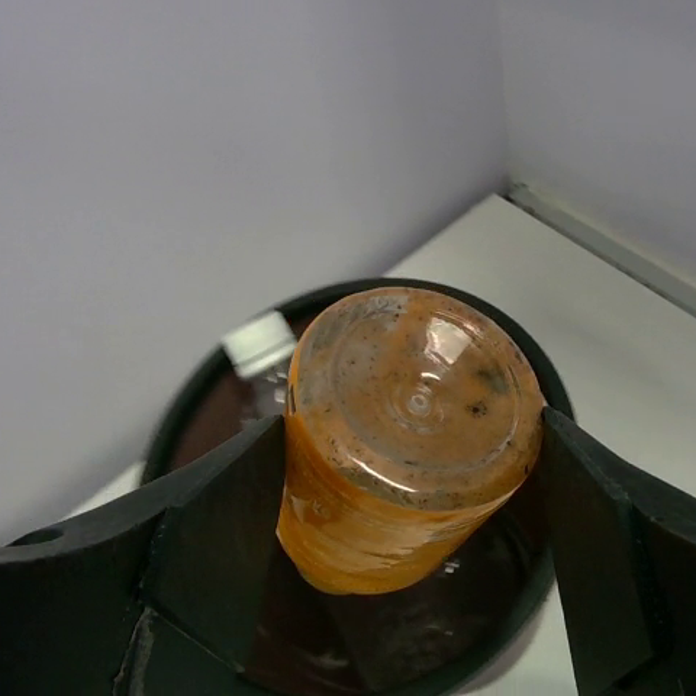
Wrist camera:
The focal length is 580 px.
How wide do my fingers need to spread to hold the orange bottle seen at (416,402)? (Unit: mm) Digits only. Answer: 57
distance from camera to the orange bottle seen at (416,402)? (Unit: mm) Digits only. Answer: 133
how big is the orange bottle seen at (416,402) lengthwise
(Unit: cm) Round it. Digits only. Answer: 9
